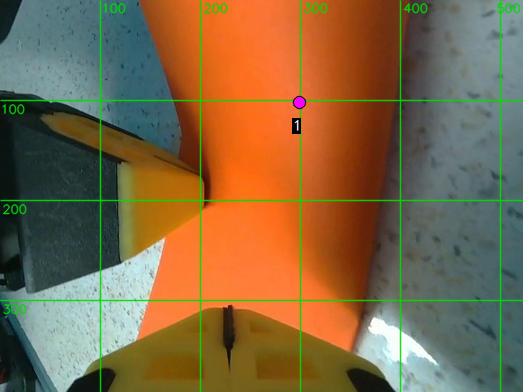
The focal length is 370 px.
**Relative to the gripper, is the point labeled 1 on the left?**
no

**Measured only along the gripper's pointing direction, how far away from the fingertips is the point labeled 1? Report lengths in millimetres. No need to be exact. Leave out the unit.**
40

